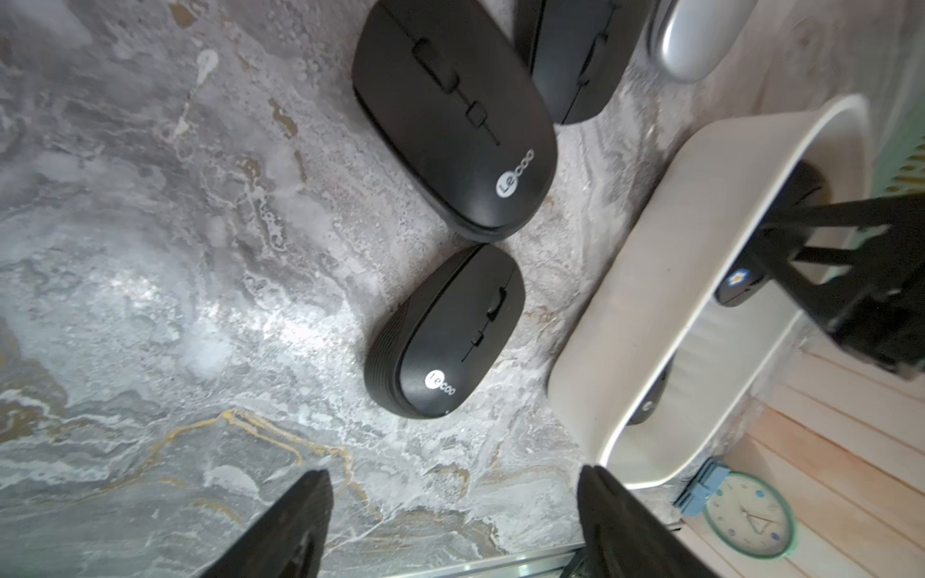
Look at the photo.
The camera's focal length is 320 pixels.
1. Does nudging the small black mouse at (438, 344) toward the left edge of the picture mean closing in on the rounded black plastic mouse at (586, 37) sideways?
no
2. Explaining to a person looking back at the camera: is the small black mouse at (438, 344) on their left or right relative to the rounded black plastic mouse at (586, 37)?
right
